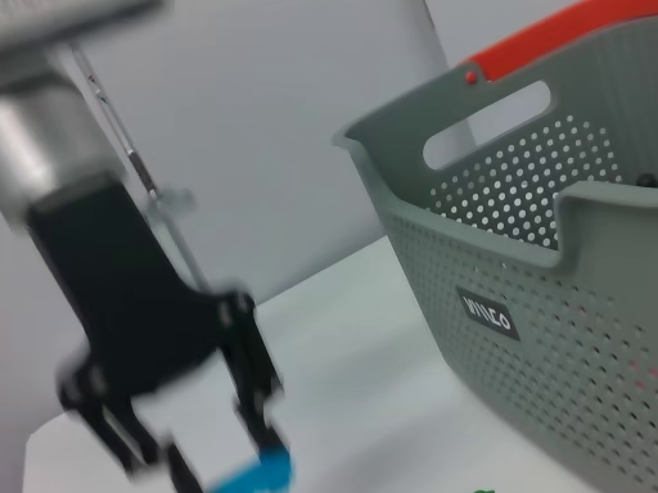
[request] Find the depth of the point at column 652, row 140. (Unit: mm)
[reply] About 596 millimeters
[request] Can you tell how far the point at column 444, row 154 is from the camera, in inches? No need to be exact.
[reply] About 35 inches
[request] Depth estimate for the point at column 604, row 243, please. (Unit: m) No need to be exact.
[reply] About 0.29 meters
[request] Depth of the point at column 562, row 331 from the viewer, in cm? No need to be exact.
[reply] About 36 centimeters
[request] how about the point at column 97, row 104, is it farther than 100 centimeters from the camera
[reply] No
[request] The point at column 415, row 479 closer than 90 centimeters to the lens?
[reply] Yes
